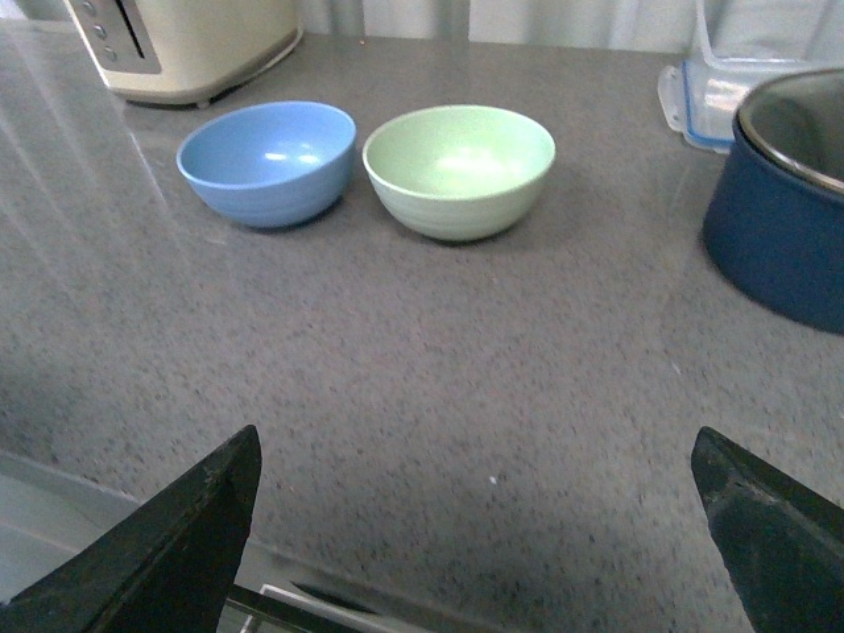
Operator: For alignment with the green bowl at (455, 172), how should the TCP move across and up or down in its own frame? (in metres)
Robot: Right by 0.018 metres, down by 0.039 metres
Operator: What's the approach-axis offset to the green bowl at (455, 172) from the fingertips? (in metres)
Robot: 0.357 metres
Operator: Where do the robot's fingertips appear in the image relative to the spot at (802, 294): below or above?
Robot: Below
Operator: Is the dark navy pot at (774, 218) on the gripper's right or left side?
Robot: Right
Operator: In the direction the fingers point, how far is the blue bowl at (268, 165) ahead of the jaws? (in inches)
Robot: 14.8 inches
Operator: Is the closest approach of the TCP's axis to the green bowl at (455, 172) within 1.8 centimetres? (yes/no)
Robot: No
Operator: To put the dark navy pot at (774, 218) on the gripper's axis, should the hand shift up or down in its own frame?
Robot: Down
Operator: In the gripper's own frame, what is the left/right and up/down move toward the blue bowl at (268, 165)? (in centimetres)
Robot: Left by 14.1 centimetres, down by 3.8 centimetres
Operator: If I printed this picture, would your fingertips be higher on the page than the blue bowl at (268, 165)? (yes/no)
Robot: No
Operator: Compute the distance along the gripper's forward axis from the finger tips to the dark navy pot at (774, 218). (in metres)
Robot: 0.201 metres
